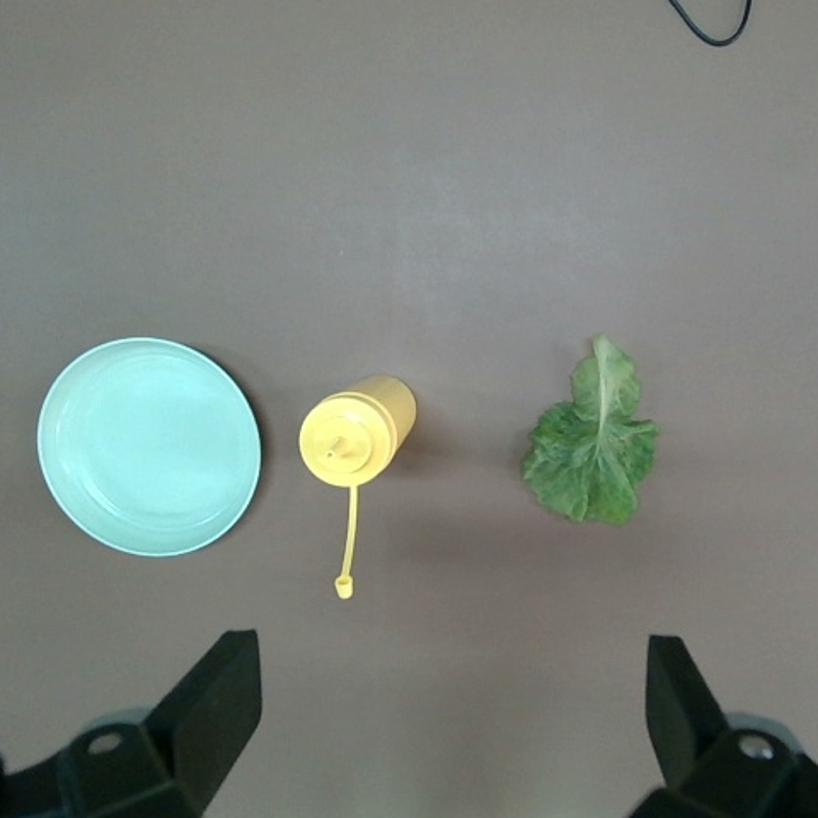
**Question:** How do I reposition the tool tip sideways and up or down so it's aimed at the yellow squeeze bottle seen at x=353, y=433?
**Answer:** Left 8.5 cm, then up 1.4 cm.

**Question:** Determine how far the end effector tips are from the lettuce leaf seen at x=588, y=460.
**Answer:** 43.7 cm.

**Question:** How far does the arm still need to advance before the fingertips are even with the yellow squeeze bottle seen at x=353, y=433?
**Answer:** 27.3 cm.

